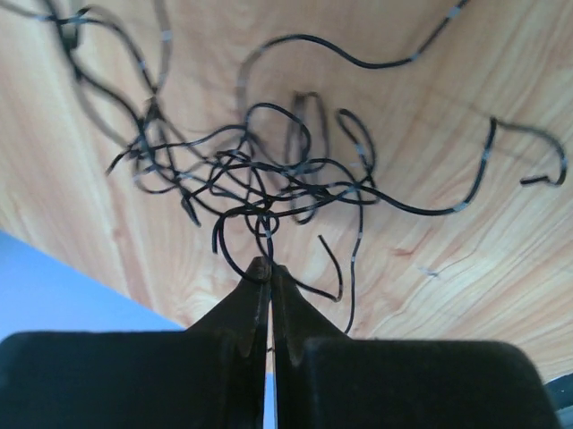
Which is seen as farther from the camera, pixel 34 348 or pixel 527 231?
pixel 527 231

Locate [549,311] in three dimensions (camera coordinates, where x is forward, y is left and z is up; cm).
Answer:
(15.0, -10.1, -3.7)

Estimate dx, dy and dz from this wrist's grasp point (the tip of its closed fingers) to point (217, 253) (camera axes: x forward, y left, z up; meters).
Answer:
(0.077, 0.035, -0.003)

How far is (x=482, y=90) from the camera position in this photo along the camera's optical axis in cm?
10.6

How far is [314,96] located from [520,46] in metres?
0.058

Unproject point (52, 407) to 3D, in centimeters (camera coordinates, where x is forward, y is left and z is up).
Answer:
(3.0, 1.9, -1.5)

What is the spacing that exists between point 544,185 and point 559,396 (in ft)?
0.478

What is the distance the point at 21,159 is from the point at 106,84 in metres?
0.133

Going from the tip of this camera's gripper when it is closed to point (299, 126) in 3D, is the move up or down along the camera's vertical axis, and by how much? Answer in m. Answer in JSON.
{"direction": "up", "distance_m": 0.051}

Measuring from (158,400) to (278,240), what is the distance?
161mm

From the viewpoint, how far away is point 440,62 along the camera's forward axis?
10.5 cm

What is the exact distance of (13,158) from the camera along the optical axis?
0.841ft

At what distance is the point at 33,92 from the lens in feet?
0.632

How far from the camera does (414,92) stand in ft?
0.372

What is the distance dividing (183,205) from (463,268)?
138 mm

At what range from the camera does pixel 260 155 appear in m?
0.157

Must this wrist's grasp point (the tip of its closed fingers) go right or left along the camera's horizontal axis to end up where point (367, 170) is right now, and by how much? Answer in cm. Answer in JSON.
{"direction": "right", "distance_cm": 3.5}

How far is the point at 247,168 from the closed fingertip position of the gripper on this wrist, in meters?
0.043

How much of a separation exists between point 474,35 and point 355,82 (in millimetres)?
34

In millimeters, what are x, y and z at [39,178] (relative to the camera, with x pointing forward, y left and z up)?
(260, 171, 25)

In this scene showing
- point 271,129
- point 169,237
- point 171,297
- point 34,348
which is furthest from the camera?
point 171,297

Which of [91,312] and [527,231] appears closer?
[527,231]

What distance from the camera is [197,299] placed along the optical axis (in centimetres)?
28.9

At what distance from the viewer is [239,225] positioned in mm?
198

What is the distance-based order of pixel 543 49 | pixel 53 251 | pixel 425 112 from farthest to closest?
pixel 53 251, pixel 425 112, pixel 543 49

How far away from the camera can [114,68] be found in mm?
157
